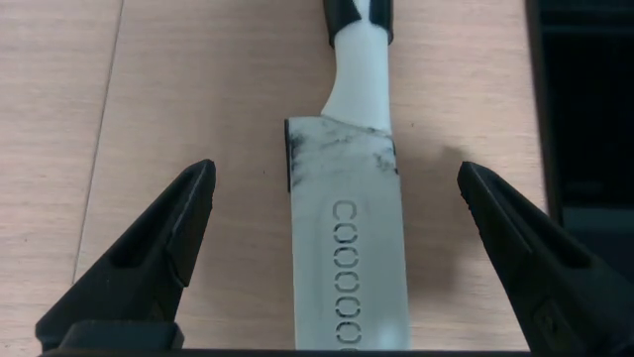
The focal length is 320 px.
What is the distance between the spot at pixel 30,180 and the spot at pixel 283,277, measured point to point? In cm, please.
I'd say 13.0 cm.

How far does the spot at pixel 90,213 lie from the point of view of this shot? In cm, please.
Looks like 14.9 cm.

Quick one: depth of the spot at pixel 139,97? In cm, please.
Close to 16.5 cm.

Tell me the distance between the spot at pixel 404,143 and the spot at pixel 139,97. In cm, please.
Approximately 13.6 cm.

How far away from the viewer does the spot at pixel 490,116 sit? In cm, please.
Maybe 16.0 cm.

